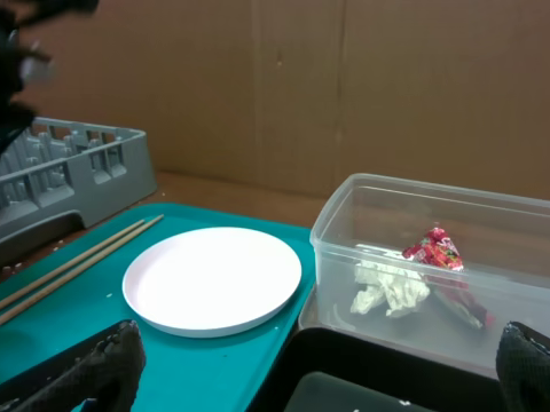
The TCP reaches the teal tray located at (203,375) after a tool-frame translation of 96mm to the left, 183mm down and 145mm forward.
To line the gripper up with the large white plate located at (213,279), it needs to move 119mm to the left.
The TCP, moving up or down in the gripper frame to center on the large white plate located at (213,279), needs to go 178mm down.
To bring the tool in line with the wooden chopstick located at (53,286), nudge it left.
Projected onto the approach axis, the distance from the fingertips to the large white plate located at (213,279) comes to 270mm.
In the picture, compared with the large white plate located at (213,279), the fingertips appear lower.
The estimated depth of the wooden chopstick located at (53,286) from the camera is 389mm.
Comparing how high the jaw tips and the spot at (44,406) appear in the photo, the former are higher.
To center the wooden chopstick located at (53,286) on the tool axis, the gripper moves 282mm to the left and 169mm down.
